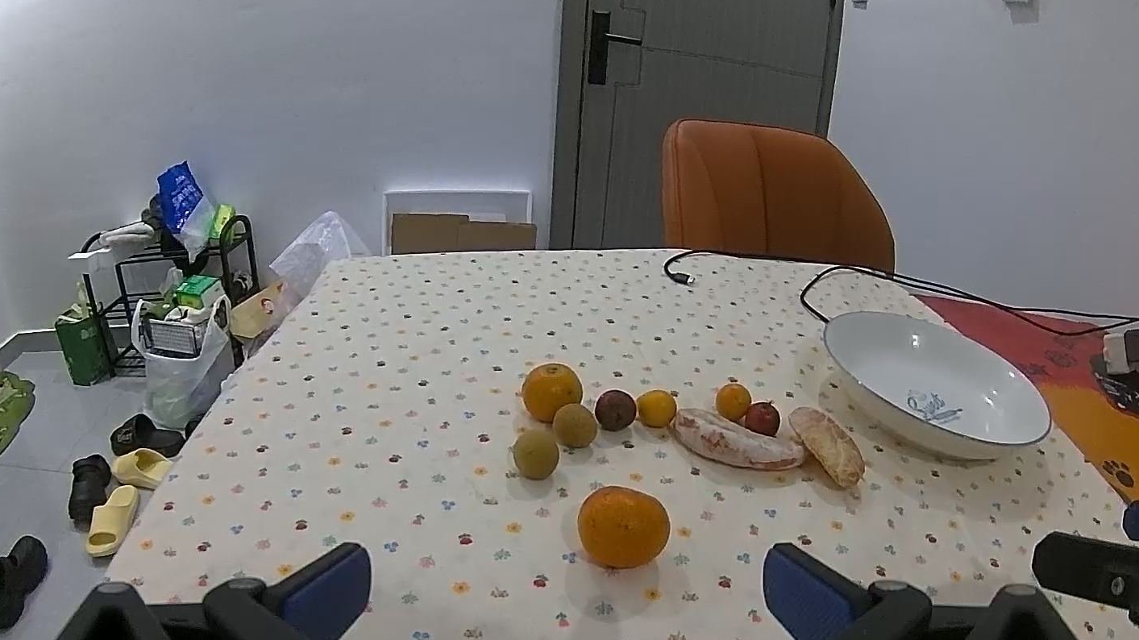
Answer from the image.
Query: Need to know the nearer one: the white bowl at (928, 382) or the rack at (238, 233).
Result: the white bowl
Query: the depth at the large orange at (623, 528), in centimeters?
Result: Its depth is about 27.4cm.
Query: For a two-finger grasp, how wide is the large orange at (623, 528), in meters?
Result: 0.045m
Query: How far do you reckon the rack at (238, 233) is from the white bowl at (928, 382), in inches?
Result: Straight line: 75.4in.
